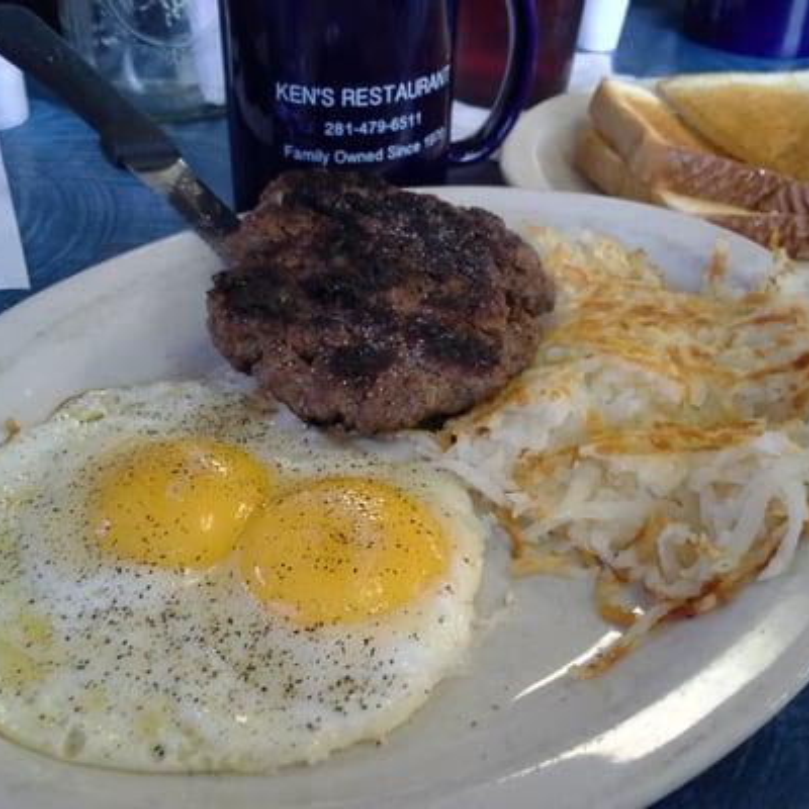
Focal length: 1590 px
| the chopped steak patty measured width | 9.7 centimeters |
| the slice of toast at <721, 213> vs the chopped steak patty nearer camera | the chopped steak patty |
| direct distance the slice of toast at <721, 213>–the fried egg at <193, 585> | 25.1 centimeters |
